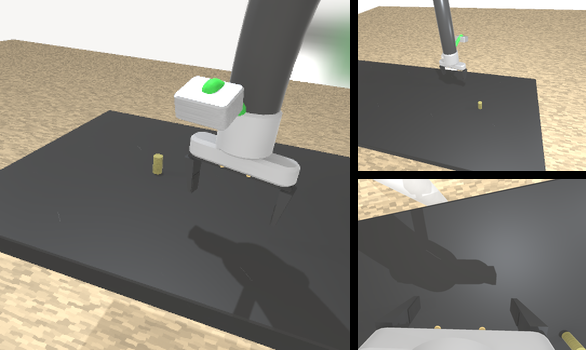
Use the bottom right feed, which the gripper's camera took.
Operator: Quick one: depth of the cap at (572, 341)?
Robot: It's roughly 21.4 cm from the lens.
Operator: Does the point at (452, 286) fall at a range of less than 40 cm from the camera? Write 1 for yes and 0 for no.
Robot: 1
Operator: What distance separates the point at (458, 326) from the cap at (572, 341)?
Robot: They're about 18.6 cm apart.
Operator: Not the pixel distance, the real one: how far is the point at (519, 280) from the point at (379, 245)?
Robot: I get 21.3 cm.
Operator: Please estimate how far the point at (461, 304) lies from the point at (452, 286).
Robot: That's roughly 3.4 cm.
Operator: What depth does the camera see the point at (519, 280) at?
Robot: 20.7 cm, roughly.
